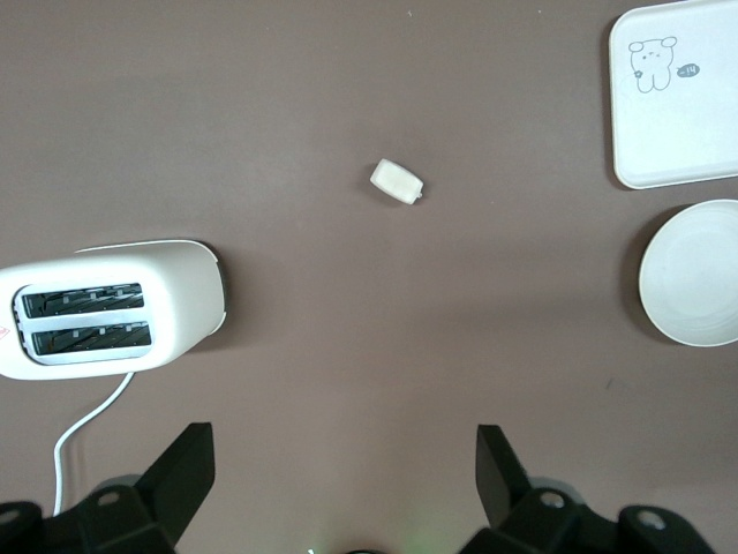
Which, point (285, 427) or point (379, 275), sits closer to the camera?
point (379, 275)

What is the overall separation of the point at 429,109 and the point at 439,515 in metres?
0.593

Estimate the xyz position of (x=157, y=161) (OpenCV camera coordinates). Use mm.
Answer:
(-288, -162, 595)

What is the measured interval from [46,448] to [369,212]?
1.967ft

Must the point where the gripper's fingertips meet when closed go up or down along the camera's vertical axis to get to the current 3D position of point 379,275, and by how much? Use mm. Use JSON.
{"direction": "up", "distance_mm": 71}

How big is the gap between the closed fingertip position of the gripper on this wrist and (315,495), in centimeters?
58.3

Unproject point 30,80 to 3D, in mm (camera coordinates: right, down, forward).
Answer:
(-446, -263, 578)

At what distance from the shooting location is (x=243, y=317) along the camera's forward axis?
0.631 meters

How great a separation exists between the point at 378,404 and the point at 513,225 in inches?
12.48

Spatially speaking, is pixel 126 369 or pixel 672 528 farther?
pixel 126 369

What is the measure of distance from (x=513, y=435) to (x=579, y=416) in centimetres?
10.0

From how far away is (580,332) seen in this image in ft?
2.074

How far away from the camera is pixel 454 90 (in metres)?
0.577

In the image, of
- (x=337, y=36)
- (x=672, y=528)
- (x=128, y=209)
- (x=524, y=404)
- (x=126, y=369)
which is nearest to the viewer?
(x=672, y=528)

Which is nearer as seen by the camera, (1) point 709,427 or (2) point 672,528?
(2) point 672,528

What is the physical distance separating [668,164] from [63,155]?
2.640 feet

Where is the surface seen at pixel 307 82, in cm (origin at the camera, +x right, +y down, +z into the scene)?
(-8.5, -25.8, 57.7)

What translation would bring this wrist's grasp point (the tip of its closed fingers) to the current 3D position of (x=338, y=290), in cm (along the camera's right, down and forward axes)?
(-3.7, -5.1, 45.9)

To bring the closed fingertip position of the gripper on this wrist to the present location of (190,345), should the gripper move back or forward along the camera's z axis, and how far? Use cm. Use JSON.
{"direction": "forward", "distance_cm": 36.3}

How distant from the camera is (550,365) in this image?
640 mm

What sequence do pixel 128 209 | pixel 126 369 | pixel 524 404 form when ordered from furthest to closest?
pixel 524 404, pixel 128 209, pixel 126 369

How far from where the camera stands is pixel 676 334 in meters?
0.618

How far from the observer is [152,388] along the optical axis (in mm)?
651

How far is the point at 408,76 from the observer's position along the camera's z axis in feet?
1.885

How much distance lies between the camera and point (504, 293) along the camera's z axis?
62.3cm

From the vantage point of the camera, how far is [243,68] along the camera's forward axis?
1.883 ft

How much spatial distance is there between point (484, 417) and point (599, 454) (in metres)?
0.184
